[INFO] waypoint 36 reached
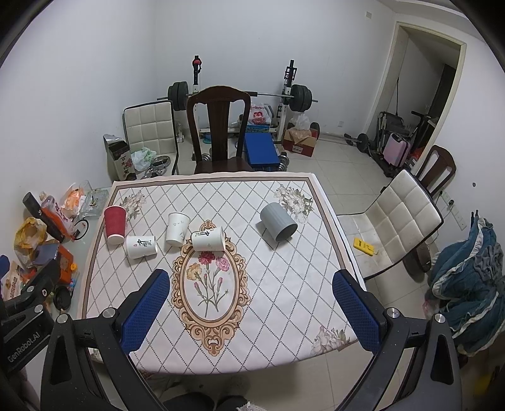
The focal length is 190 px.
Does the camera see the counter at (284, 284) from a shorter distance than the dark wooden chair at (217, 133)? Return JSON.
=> {"result": true}
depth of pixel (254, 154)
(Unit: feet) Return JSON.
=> {"result_ft": 5.7}
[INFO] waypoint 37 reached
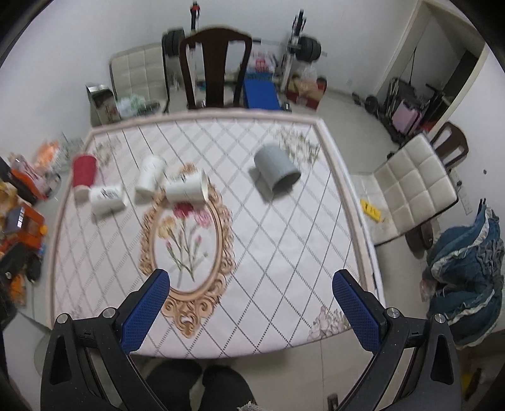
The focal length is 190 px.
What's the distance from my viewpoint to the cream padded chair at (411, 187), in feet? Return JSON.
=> {"result_ft": 2.4}
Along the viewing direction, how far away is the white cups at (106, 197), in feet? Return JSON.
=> {"result_ft": 1.2}
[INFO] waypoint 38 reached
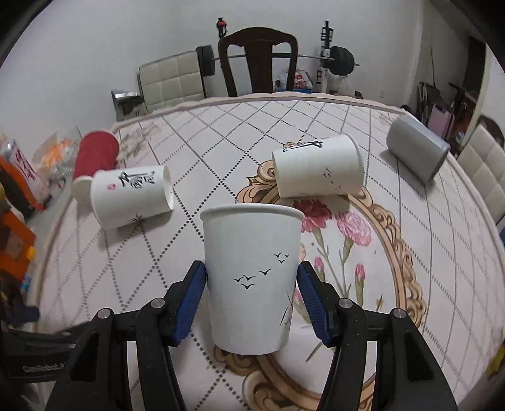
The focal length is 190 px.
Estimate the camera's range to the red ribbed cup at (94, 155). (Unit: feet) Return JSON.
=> {"result_ft": 0.7}
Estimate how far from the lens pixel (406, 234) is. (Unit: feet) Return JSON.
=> {"result_ft": 0.6}
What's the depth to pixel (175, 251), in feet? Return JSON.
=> {"result_ft": 0.6}
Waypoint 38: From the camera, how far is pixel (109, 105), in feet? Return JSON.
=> {"result_ft": 2.1}
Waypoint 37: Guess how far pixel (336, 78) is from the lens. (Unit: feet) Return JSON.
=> {"result_ft": 6.4}
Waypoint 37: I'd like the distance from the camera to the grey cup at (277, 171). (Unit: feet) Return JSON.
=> {"result_ft": 1.4}
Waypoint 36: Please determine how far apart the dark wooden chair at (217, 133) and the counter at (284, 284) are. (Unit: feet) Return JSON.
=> {"result_ft": 3.6}
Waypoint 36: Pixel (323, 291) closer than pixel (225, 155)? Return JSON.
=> {"result": true}
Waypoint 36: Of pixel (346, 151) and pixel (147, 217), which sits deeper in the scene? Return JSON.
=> {"result": "pixel (346, 151)"}
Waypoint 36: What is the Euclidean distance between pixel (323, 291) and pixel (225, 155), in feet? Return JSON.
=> {"result_ft": 3.8}
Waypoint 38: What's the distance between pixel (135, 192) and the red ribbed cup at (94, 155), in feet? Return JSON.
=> {"result_ft": 0.5}
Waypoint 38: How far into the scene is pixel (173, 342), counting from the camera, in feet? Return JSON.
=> {"result_ft": 0.2}
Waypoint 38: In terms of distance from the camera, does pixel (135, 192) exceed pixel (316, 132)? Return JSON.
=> {"result": false}
